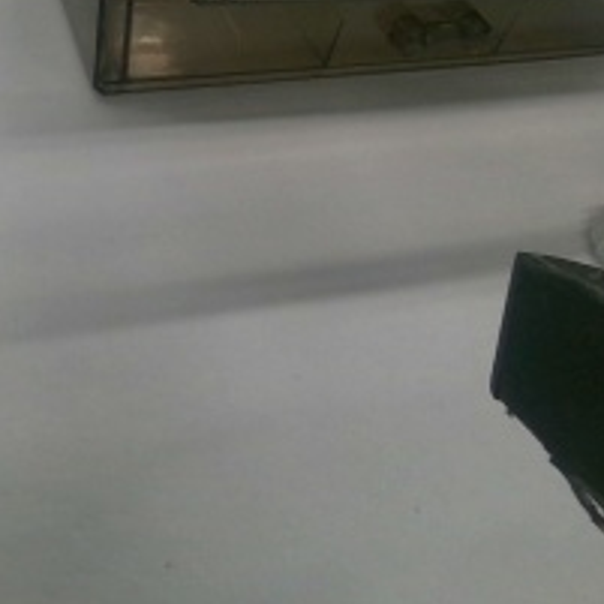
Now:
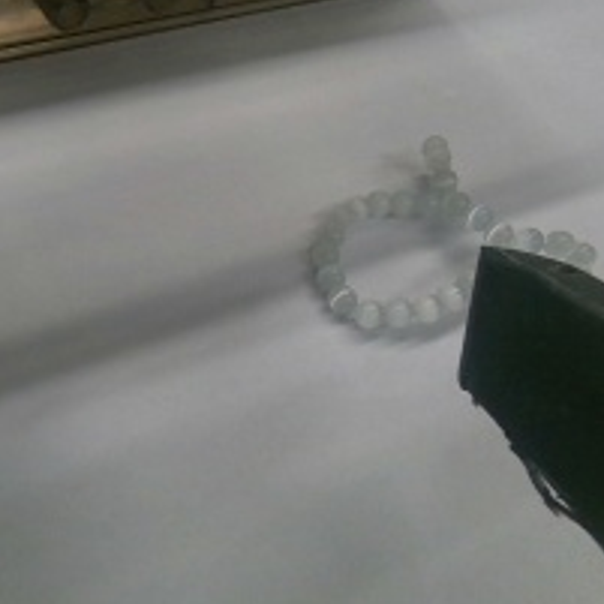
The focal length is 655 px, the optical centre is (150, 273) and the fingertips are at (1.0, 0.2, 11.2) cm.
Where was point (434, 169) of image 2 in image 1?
out of view
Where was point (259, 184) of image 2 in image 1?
[544, 183]
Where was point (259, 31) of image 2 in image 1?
[527, 75]
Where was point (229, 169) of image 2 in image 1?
[519, 170]
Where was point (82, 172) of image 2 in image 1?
[414, 158]
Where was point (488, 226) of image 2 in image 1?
out of view
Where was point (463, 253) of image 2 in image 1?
out of view
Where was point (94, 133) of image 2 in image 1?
[418, 133]
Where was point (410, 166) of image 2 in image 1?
out of view
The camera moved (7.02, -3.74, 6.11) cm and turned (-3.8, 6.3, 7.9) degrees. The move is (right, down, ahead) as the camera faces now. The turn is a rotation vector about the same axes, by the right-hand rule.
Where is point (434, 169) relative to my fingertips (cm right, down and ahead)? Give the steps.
Same point in image 1: out of view, so can't triangulate
Estimated depth ≈ 15.5 cm
Right of the camera = (x - centre x) · depth / focal length = (434 - 150) · 15.5 / 655 = 6.7 cm
Down from the camera = (y - centre y) · depth / focal length = (169 - 273) · 15.5 / 655 = -2.5 cm
Offset = (right, down, depth) - fingertips = (6.7, -2.5, 15.5) - (1.0, 0.2, 11.2) = (5.7, -2.7, 4.3) cm
Between the fingers? no
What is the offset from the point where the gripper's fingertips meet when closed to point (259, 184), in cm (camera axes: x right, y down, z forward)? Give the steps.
Same point in image 1: (544, 183)
Lens distortion: small
Without the rotation = (544, 183) rotated by (3.8, -6.3, -7.9) degrees = (438, 98)
Shift in x = 438 - 259 = 179 px
Pixels from centre = 438 - 150 = 288 px
Depth = (focal length · move right - pixels from centre · move ahead) / shift = (655 · 7.02 - 288 · 6.11) / 179 = (4598.1 - 1759.68) / 179 = 2838.42 / 179 = 15.9 cm
Right of the camera = (x - centre x) · depth / focal length = (259 - 150) · 15.9 / 655 = 2.6 cm
Down from the camera = (y - centre y) · depth / focal length = (184 - 273) · 15.9 / 655 = -2.2 cm
Offset = (right, down, depth) - fingertips = (2.6, -2.2, 15.9) - (1.0, 0.2, 11.2) = (1.6, -2.4, 4.7) cm
Between the fingers? no
